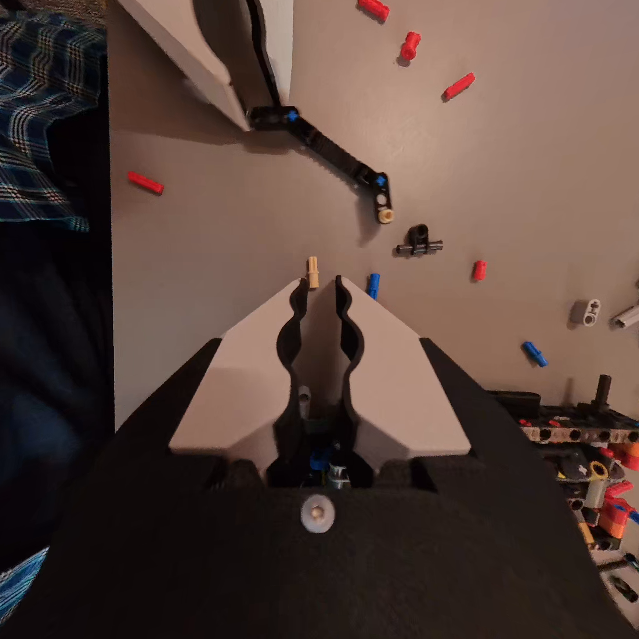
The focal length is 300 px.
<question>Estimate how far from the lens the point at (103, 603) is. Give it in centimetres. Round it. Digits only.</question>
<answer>4</answer>
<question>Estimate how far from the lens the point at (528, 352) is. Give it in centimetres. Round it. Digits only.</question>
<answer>17</answer>
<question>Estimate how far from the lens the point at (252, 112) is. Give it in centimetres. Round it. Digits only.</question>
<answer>13</answer>
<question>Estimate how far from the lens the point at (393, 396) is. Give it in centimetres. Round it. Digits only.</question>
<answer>8</answer>
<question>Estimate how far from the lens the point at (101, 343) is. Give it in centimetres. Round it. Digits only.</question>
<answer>18</answer>
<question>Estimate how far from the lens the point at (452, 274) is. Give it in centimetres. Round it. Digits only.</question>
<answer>16</answer>
